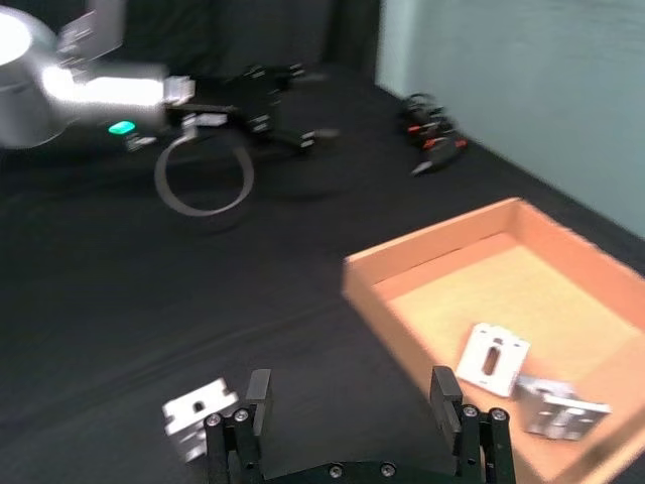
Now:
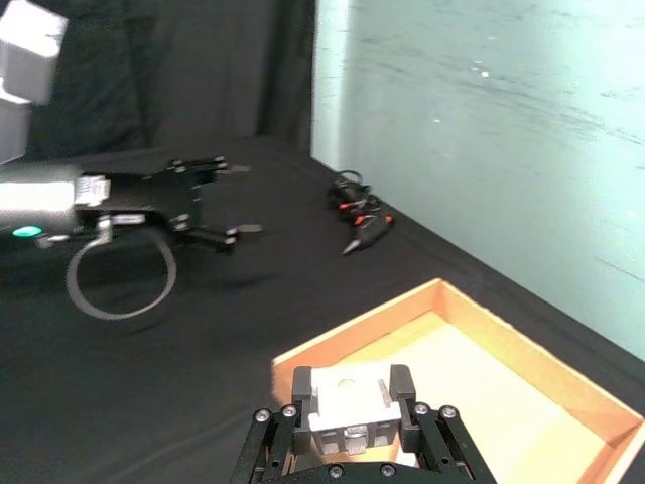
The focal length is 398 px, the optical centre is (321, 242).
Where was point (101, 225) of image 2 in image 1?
[186, 124]
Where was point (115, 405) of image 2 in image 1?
[201, 291]
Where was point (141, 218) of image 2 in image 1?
[223, 119]
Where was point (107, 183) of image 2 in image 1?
[192, 83]
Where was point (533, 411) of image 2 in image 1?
[609, 330]
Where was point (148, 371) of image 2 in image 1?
[228, 266]
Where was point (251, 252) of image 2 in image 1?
[320, 170]
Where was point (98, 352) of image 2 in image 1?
[183, 247]
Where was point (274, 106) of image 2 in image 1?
[341, 32]
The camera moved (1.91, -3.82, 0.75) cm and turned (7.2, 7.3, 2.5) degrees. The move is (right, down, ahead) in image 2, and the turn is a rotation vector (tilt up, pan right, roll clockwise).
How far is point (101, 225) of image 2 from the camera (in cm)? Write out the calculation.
Match in image 1: (186, 124)
Lens distortion: small
With the camera's turn undone = (186, 124) rotated by (-7.2, -7.3, -2.5) degrees = (127, 179)
Disparity in y = 179 − 225 = -46 px
Pixels from centre = 179 − 242 = -63 px
Depth = (focal length × move down − pixels from centre × move ahead) / disparity = (398 × (-3.82) − (-63) × 0.75) / (-46) = (-1520.36 − (-47.25)) / (-46) = -1473.11 / (-46) = 32.0 cm
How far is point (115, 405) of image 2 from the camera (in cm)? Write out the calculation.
Match in image 1: (201, 291)
Lens distortion: small
With the camera's turn undone = (201, 291) rotated by (-7.2, -7.3, -2.5) degrees = (143, 353)
Disparity in y = 353 − 405 = -52 px
Pixels from centre = 353 − 242 = 111 px
Depth = (focal length × move down − pixels from centre × move ahead) / disparity = (398 × (-3.82) − 111 × 0.75) / (-52) = (-1520.36 − 83.25) / (-52) = -1603.61 / (-52) = 30.8 cm
